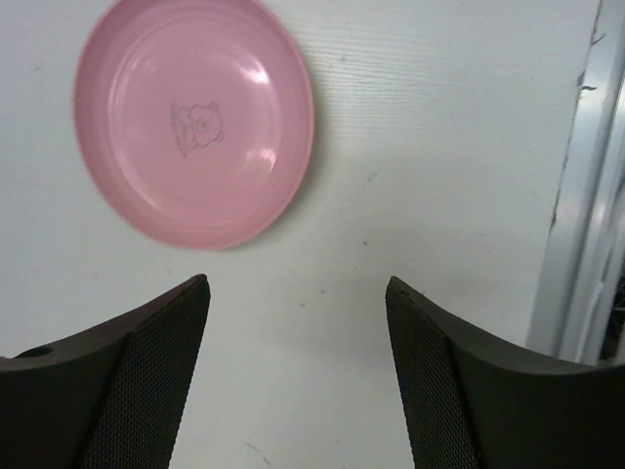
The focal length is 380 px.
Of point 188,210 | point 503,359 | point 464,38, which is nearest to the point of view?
point 503,359

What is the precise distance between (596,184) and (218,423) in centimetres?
39.7

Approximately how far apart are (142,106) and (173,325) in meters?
0.275

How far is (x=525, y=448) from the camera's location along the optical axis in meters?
0.057

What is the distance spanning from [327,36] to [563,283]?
27.1 cm

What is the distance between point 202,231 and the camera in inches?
12.76

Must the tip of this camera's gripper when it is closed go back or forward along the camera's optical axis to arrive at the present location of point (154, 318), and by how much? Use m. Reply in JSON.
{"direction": "back", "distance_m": 0.052}

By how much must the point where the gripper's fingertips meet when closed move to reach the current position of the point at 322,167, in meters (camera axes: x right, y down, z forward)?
(0.014, -0.076, 0.163)

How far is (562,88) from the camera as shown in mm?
275

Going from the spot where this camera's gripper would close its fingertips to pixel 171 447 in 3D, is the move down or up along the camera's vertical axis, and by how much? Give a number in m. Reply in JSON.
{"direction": "down", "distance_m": 0.044}

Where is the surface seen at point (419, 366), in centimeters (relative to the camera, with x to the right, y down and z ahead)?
(2.8, 3.4, 10.1)

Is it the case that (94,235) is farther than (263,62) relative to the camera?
Yes

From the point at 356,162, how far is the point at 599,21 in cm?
19.2

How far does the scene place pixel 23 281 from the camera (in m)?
0.382

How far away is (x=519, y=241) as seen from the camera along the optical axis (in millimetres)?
302

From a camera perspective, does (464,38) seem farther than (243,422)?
No

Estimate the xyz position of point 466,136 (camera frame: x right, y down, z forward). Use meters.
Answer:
(0.118, -0.080, 0.291)

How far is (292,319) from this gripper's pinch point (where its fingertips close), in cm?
20.4

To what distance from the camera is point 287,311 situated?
34.5 centimetres

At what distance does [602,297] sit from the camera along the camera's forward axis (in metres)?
0.312

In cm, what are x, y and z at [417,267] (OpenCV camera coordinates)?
(8.7, 2.2, 31.8)

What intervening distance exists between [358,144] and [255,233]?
4.26 inches

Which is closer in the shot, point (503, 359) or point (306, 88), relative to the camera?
point (503, 359)

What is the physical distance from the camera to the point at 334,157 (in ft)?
1.015

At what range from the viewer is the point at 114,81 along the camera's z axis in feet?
1.025

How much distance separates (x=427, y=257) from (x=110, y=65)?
0.301 metres

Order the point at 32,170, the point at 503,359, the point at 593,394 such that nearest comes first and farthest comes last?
the point at 593,394, the point at 503,359, the point at 32,170
